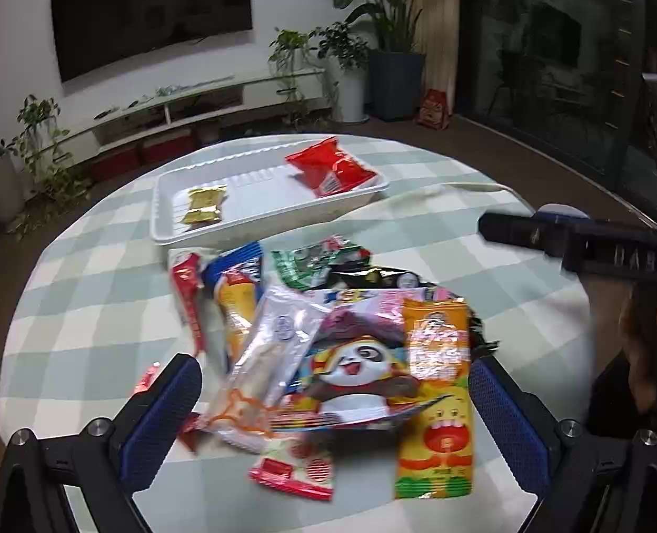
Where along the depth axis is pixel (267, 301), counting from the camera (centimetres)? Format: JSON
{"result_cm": 22.2}
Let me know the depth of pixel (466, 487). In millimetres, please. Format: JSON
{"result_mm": 142}
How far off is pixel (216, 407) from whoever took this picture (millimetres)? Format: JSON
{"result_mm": 172}
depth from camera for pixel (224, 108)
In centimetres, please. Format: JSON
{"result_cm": 179.8}
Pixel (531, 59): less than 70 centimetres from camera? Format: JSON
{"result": false}
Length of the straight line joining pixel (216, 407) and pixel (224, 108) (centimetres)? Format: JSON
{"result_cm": 203.6}
